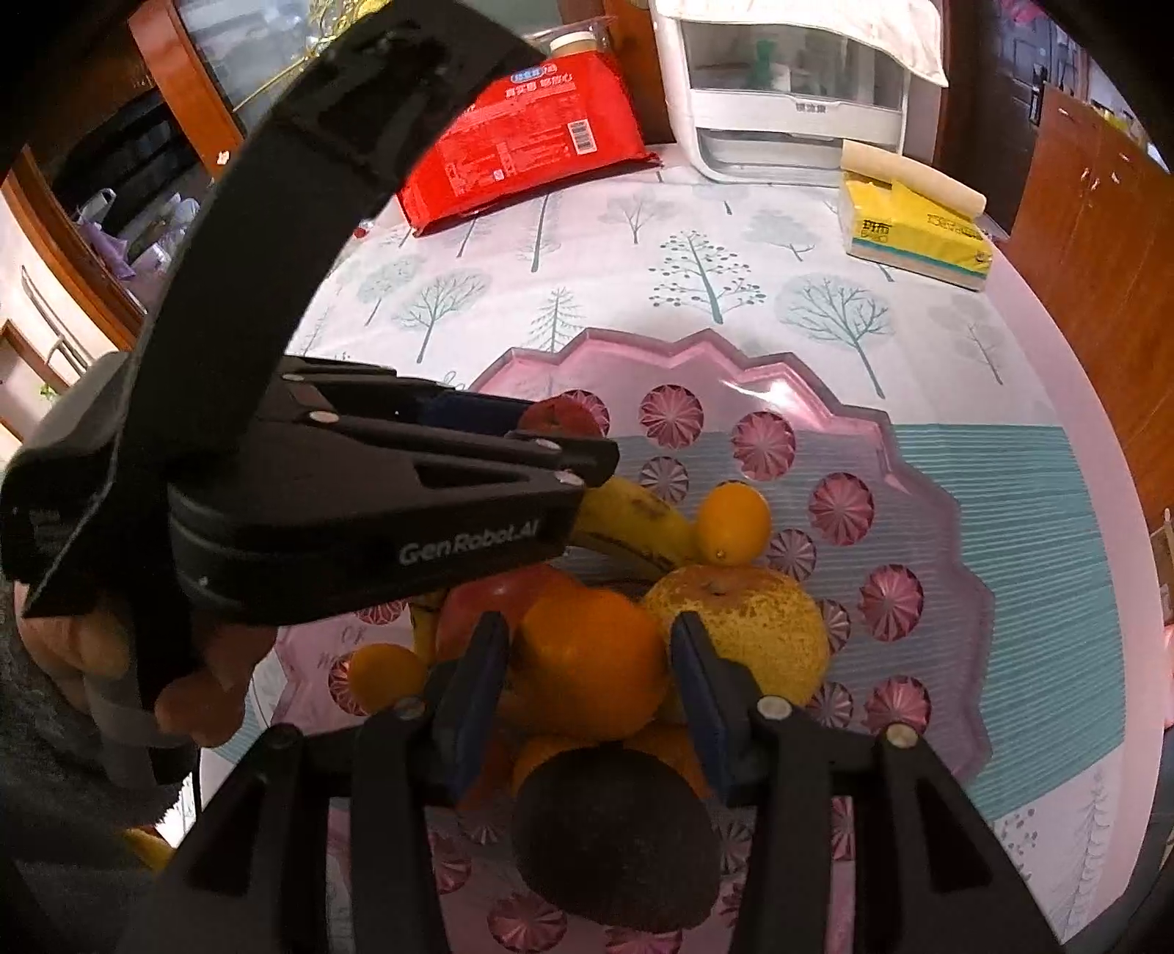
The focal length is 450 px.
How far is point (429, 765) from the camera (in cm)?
6.7
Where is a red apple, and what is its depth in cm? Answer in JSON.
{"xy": [511, 594], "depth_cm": 15.3}
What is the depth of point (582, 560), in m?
0.20
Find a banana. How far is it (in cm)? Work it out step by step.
Position in the image: (621, 521)
Edge pixels: (626, 561), (656, 496)
Size in pixels = sqrt((656 - 626)^2 + (561 - 496)^2) = 72 px
True size: about 2.9 cm
Depth = focal length * true size / size in pixels = 450 * 2.9 / 72 = 18.1 cm
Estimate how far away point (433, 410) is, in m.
0.15
